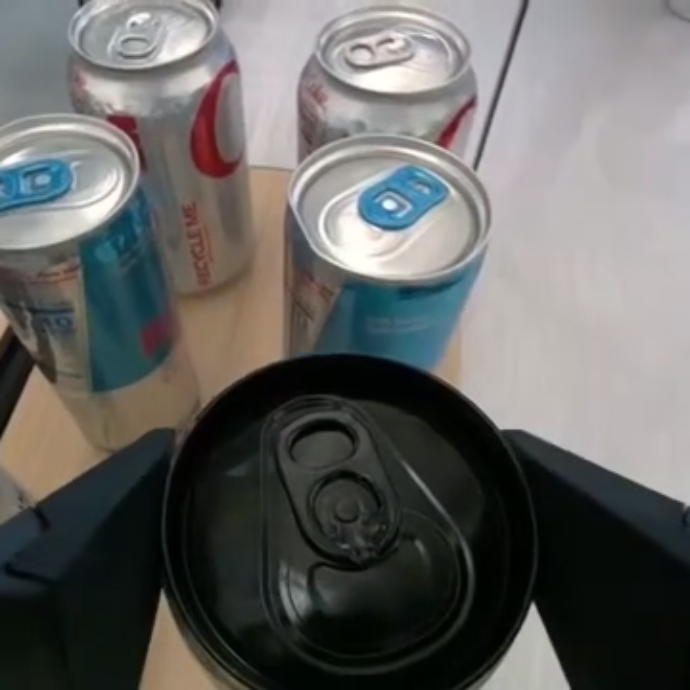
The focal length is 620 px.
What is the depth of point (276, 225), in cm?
34.0
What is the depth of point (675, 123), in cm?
46.2
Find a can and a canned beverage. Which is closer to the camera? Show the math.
Can: pixel (388, 77), depth ≈ 20.8 cm
Canned beverage: pixel (48, 213), depth ≈ 16.3 cm
Compare the depths: 16.3 < 20.8
Closer to the camera: canned beverage
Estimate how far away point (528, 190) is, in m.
0.424
